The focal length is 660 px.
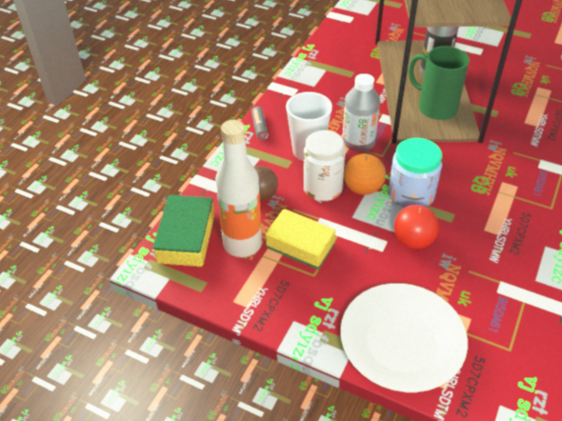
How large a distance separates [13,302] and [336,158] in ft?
4.431

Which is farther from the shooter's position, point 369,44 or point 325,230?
point 369,44

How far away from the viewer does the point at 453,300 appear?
95.1cm

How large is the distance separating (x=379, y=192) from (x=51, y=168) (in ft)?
5.300

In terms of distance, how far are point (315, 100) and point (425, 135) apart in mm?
214

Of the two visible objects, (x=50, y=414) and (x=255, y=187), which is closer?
(x=255, y=187)

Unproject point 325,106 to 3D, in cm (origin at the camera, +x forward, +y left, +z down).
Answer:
(111.9, -7.5, -17.6)

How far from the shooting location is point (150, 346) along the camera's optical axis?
187.3 cm

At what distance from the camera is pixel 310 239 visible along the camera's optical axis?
986 mm

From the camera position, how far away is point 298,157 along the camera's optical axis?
1.154 metres

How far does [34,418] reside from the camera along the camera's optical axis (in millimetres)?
1731

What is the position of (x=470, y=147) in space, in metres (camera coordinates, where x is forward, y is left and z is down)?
(1.172, -0.334, -0.112)

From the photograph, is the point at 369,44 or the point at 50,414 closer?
the point at 369,44

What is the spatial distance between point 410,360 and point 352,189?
1.007 ft

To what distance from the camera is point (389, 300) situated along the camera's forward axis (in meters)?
0.938

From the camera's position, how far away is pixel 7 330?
1916mm

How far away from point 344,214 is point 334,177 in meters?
0.064

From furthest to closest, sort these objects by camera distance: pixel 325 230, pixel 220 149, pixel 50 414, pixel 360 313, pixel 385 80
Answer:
pixel 50 414 > pixel 385 80 > pixel 220 149 > pixel 325 230 > pixel 360 313

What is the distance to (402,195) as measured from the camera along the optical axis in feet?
3.450

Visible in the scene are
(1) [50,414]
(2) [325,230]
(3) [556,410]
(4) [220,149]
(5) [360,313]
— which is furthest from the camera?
(1) [50,414]

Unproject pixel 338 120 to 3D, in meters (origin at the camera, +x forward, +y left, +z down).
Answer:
(1.226, -0.107, -0.167)

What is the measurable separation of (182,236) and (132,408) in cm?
92.9

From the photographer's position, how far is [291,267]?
99.6 cm
